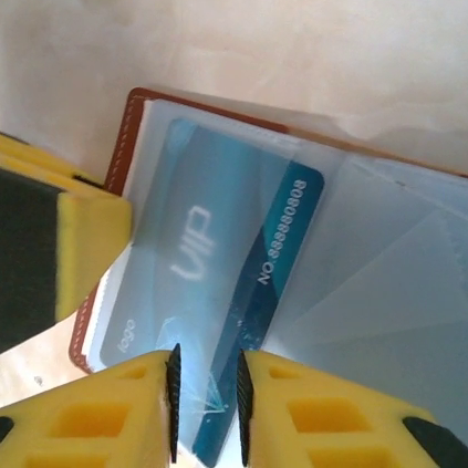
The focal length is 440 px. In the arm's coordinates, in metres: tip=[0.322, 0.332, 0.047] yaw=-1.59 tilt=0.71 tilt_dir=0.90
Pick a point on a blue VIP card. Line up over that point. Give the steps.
Blue VIP card: at (229, 208)
Going straight down, the gripper lands at: (259, 340)
Offset right in the picture ≈ -0.009 m
Offset up in the picture ≈ 0.034 m
Picture right, in the arm's axes = (cos(yaw), sin(yaw)) = (cos(-1.59), sin(-1.59)) = (-0.019, -1.000)
Picture up, in the arm's axes = (-sin(yaw), cos(yaw)) = (1.000, -0.019)
Move = offset right * picture right + offset up * picture up = -0.009 * (-0.019, -1.000) + 0.034 * (1.000, -0.019) = (0.034, 0.008) m
New position = tip + move = (0.322, 0.332) + (0.034, 0.008) = (0.356, 0.340) m
Distance to move = sqrt(0.034^2 + 0.008^2) = 0.035 m
Lined up before moving (within 0.02 m)? 0.035 >= 0.02, so no
